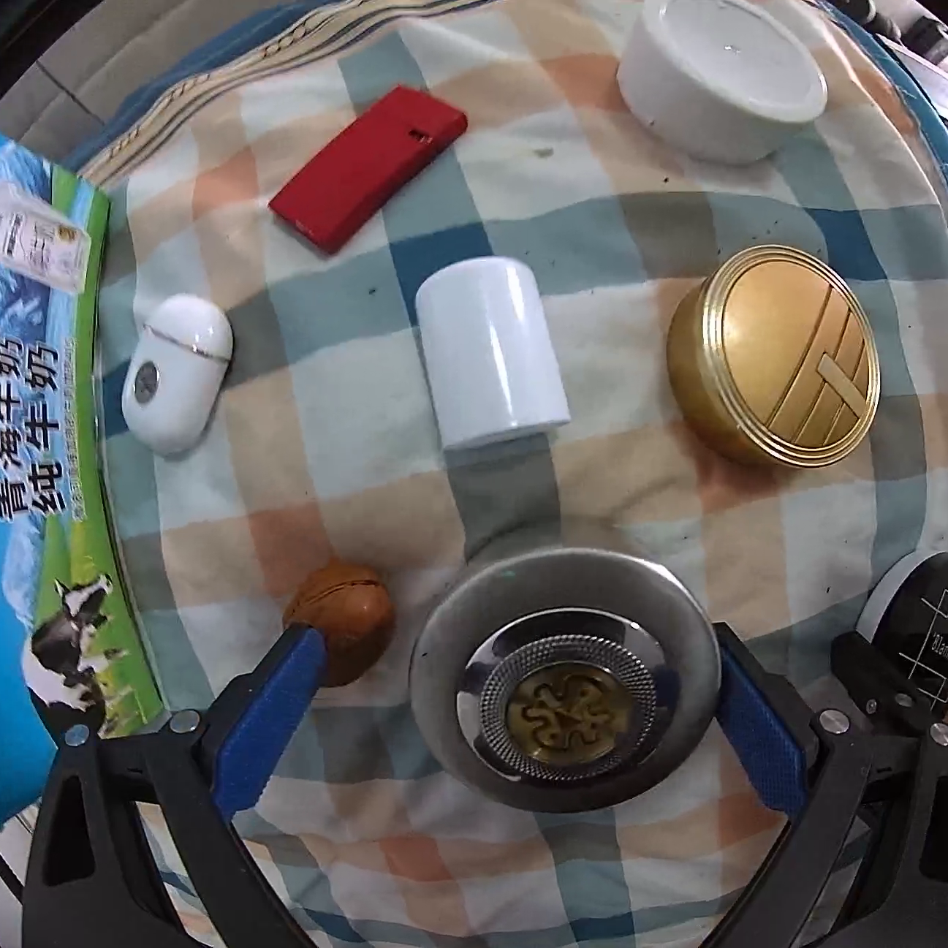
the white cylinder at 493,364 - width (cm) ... 3.0
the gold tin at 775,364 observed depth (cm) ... 9.6
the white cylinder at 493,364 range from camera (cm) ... 9.8
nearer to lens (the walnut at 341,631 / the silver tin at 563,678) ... silver tin
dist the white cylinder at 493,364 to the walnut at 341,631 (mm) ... 81
